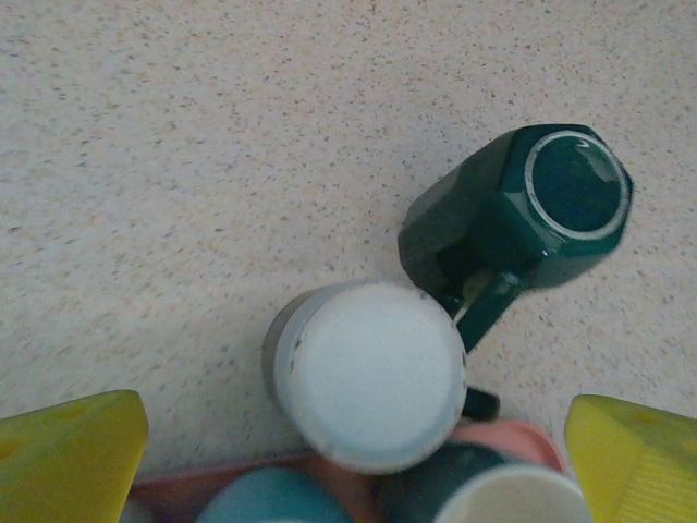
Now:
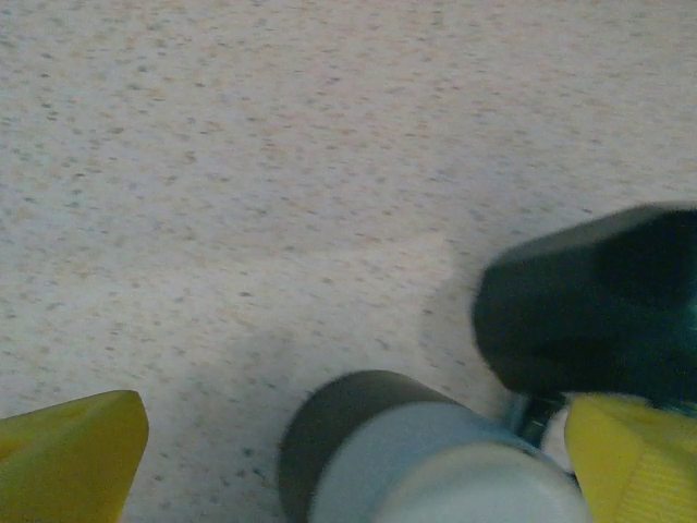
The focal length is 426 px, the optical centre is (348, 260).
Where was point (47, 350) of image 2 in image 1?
[68, 274]
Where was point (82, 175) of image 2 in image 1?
[87, 142]
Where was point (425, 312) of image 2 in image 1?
[363, 241]
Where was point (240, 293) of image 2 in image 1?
[214, 229]
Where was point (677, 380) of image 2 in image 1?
[510, 252]
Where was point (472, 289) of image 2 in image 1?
[402, 223]
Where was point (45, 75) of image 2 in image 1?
[54, 65]
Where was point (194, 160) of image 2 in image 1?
[174, 127]
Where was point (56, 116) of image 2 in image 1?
[64, 96]
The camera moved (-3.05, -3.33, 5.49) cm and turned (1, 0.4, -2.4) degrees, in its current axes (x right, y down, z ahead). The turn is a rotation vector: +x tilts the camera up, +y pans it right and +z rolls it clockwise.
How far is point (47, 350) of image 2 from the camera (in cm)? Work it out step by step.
Match in image 1: (68, 274)
Lens distortion: small
Without the rotation = (68, 274) rotated by (-1, -0.4, 2.4) degrees = (63, 270)
Parallax in y = 270 − 350 = -80 px
Pixels from centre = 270 − 260 = 10 px
Depth = (focal length × move down − pixels from centre × move ahead) / parallax = (426 × (-3.33) − 10 × 5.49) / (-80) = (-1418.58 − 54.9) / (-80) = -1473.48 / (-80) = 18.4 cm
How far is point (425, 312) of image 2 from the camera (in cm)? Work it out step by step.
Match in image 1: (363, 241)
Lens distortion: small
Without the rotation = (363, 241) rotated by (-1, -0.4, 2.4) degrees = (361, 249)
Parallax in x = 361 − 425 = -64 px
Pixels from centre = 361 − 348 = 13 px
Depth = (focal length × move right − pixels from centre × move ahead) / parallax = (426 × (-3.05) − 13 × 5.49) / (-64) = (-1299.3 − 71.37) / (-64) = -1370.67 / (-64) = 21.4 cm
